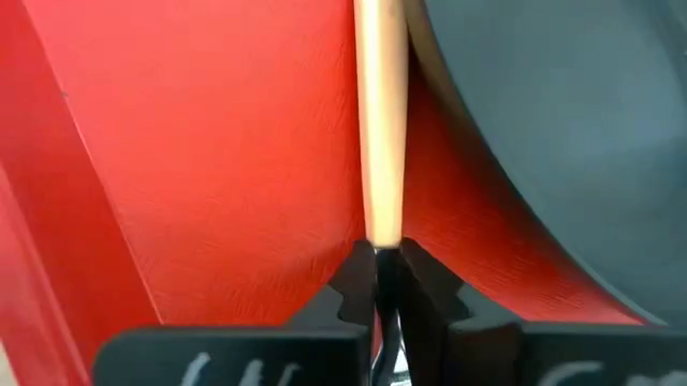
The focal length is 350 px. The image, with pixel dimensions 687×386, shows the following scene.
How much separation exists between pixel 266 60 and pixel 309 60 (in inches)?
0.52

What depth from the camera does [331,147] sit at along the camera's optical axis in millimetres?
104

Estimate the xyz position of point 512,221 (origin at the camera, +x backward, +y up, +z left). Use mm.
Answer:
(-117, -9, -57)

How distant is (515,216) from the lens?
114 mm

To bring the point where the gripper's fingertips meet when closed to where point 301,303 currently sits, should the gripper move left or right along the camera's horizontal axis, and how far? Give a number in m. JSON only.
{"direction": "left", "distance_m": 0.022}

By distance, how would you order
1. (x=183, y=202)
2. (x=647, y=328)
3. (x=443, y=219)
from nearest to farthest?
(x=647, y=328) → (x=183, y=202) → (x=443, y=219)

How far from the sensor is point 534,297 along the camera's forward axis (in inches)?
4.57

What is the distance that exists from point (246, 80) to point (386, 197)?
0.05 meters

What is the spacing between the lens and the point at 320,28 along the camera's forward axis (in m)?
0.11

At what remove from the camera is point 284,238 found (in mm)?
94

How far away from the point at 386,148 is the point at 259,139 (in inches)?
1.44

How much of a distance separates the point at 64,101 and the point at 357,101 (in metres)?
0.08

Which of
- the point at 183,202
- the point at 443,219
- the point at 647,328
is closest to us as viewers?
the point at 647,328

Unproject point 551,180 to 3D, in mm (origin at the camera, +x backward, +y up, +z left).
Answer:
(-120, 5, -72)

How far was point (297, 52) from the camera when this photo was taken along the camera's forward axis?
0.11 metres

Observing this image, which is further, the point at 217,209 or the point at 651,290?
the point at 651,290

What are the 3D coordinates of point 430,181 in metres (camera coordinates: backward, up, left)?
(-0.112, 0.004, -0.028)

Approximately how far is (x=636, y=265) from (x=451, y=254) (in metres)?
0.07

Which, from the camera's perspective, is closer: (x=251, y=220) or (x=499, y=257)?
(x=251, y=220)

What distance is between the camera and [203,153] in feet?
0.30

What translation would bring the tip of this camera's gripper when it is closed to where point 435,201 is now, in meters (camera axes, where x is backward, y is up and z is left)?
(-0.002, 0.016, -0.018)

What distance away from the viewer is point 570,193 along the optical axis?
0.400 feet

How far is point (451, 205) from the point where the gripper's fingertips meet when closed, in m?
0.03

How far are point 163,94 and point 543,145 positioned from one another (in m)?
0.12

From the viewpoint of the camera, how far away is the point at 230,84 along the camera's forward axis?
9.8 cm

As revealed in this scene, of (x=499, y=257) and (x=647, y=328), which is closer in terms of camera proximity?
(x=647, y=328)

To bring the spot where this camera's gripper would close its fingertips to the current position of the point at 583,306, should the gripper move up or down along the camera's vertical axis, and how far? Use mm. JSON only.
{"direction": "down", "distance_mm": 21}
